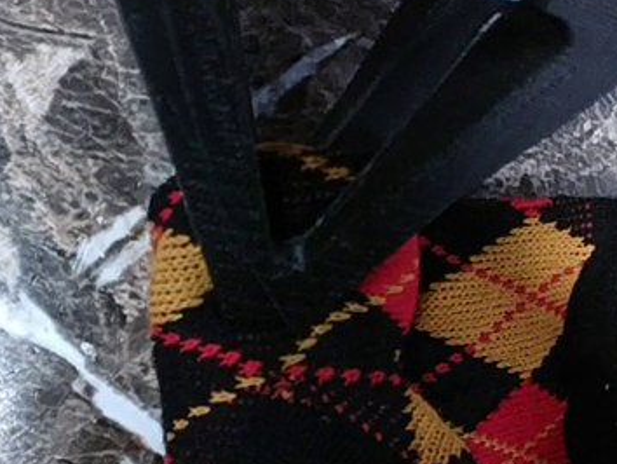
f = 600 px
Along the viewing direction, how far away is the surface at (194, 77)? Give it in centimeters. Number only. 5.9
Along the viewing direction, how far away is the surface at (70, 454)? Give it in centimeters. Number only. 10.4
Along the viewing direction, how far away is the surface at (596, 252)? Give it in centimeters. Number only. 11.9
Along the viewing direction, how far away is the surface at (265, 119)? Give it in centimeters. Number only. 11.6
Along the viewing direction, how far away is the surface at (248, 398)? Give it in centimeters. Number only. 8.6
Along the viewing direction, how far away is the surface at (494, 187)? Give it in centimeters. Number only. 13.0
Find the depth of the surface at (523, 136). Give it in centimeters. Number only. 6.5
